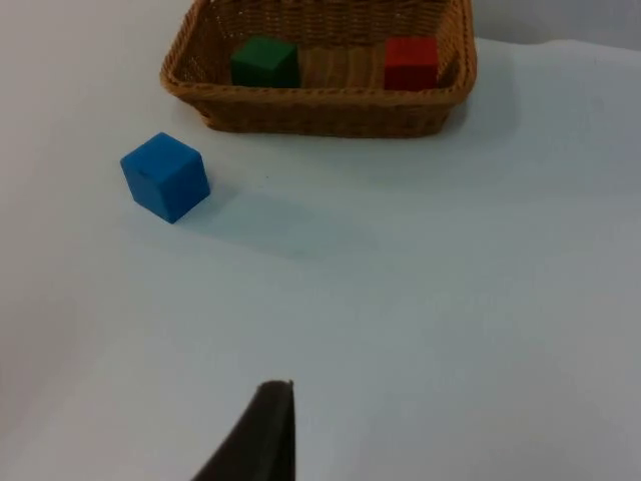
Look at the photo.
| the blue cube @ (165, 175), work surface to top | 5 cm |
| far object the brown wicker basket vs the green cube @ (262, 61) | the brown wicker basket |
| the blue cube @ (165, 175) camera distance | 51 cm |
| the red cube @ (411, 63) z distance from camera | 57 cm |
